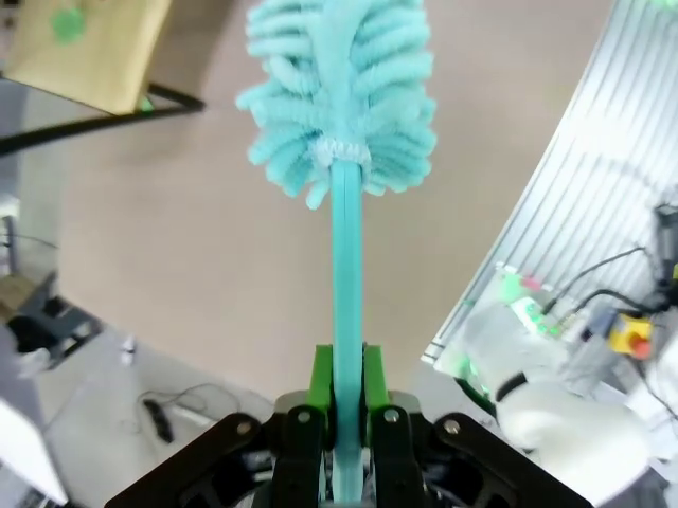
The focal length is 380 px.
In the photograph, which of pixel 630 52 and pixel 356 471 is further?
pixel 630 52

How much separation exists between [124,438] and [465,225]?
2685 millimetres

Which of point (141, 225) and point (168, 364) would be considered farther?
point (168, 364)

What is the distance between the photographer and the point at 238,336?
54.7cm

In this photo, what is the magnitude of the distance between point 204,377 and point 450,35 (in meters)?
1.85

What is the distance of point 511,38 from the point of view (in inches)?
14.27

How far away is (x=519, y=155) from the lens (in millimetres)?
418

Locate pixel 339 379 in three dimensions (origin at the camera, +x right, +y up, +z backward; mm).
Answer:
(-1, -38, -118)

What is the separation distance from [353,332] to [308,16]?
10.0cm

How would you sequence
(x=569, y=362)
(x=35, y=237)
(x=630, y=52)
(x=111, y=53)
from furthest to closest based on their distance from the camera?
(x=35, y=237), (x=569, y=362), (x=630, y=52), (x=111, y=53)

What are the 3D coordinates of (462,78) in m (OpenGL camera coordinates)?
(0.135, 0.204, -0.388)

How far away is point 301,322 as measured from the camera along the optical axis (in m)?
0.53

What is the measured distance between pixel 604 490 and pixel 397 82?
0.46 m

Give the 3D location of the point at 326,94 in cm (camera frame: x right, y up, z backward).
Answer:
(-0.5, 4.9, -10.7)

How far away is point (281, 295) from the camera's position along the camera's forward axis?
0.51 meters

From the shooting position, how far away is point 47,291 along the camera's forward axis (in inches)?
58.14

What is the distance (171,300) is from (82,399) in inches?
90.32

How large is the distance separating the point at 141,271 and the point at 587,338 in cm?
82.8

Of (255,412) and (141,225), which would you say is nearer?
(141,225)

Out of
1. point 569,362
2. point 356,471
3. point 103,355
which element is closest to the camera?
point 356,471

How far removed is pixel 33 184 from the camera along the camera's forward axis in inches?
58.77

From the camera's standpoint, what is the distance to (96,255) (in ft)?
1.67

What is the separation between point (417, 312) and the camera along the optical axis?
51.4cm
